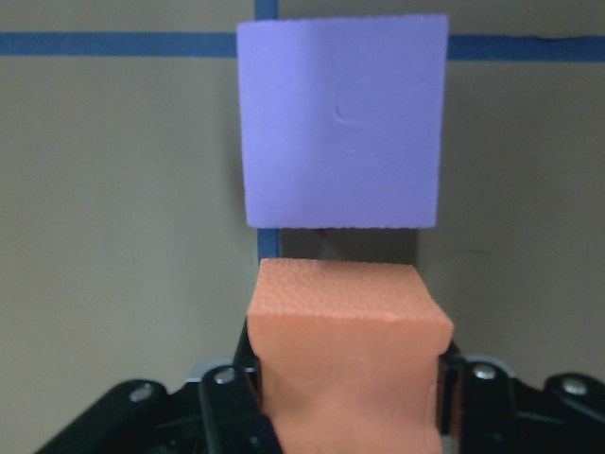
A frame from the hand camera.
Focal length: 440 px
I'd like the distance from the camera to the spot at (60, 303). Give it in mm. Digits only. 226
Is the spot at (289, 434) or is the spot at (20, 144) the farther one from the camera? spot at (20, 144)
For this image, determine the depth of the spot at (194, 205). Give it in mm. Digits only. 205
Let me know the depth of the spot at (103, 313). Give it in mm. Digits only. 225
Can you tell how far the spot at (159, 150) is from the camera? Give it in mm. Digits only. 200
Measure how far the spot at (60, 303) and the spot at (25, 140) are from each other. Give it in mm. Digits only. 82
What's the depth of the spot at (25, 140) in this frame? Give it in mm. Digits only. 204
